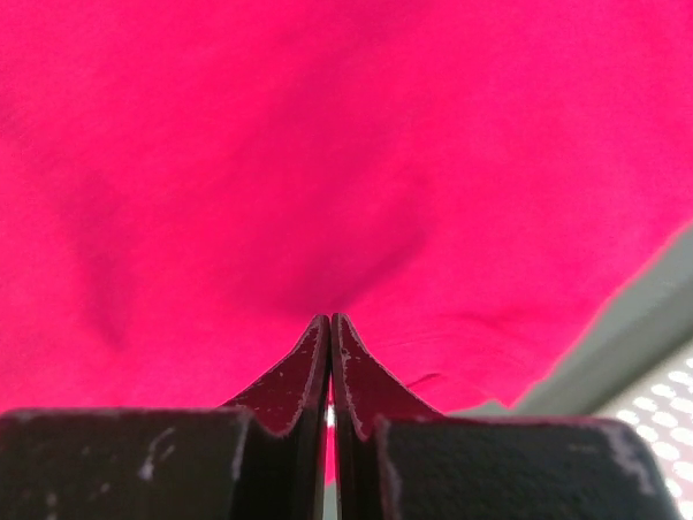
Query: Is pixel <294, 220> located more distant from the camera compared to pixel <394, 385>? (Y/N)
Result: Y
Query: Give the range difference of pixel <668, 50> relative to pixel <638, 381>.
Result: Around -9.5 cm
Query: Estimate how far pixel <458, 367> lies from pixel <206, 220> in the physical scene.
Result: Around 11.4 cm
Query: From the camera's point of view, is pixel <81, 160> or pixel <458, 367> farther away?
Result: Pixel <458, 367>
